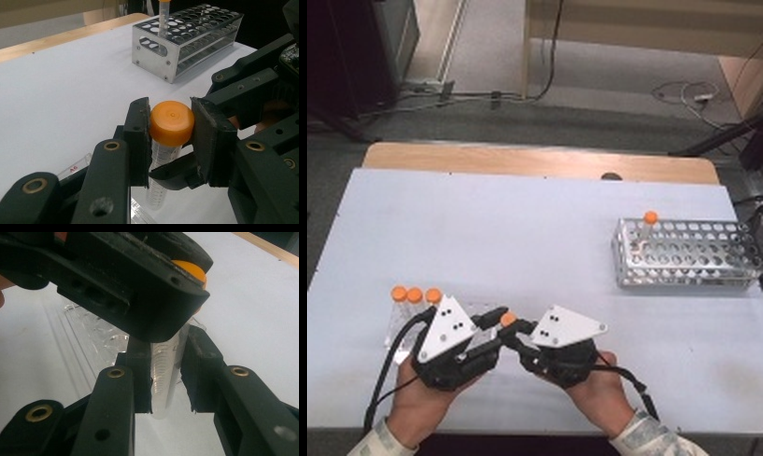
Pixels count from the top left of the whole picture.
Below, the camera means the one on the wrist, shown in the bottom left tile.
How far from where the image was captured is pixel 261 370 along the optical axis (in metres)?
0.216

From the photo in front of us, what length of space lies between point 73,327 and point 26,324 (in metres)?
0.054

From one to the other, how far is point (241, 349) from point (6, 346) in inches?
10.22

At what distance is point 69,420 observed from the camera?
0.217 ft

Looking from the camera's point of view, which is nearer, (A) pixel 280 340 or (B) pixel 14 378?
(B) pixel 14 378

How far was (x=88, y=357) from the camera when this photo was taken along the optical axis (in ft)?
0.700

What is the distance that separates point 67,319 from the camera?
24.7 centimetres

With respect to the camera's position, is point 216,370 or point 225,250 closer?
point 216,370

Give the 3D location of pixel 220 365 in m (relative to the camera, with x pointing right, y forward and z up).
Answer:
(0.027, 0.077, -0.008)

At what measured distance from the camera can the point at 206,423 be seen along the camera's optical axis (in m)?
0.176

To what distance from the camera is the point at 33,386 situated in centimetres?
18.9

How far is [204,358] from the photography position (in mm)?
76

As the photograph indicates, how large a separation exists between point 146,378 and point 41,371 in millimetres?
162

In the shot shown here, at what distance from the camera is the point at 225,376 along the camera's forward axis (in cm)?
7.2

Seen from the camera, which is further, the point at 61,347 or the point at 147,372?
the point at 61,347

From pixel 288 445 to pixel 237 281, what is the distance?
329 mm

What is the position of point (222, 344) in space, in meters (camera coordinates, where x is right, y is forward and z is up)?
(0.085, 0.236, -0.001)
